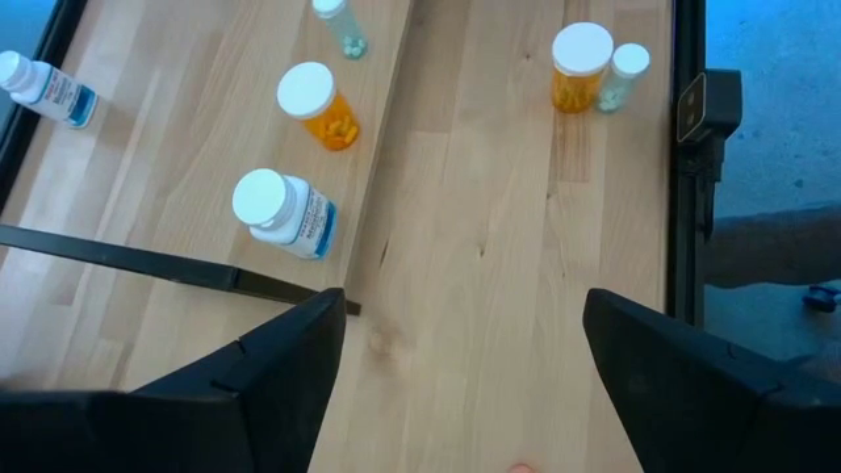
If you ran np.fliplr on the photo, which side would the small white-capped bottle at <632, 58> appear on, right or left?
Left.
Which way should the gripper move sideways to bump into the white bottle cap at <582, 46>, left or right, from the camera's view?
Right.
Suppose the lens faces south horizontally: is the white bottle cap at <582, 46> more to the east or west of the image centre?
West.
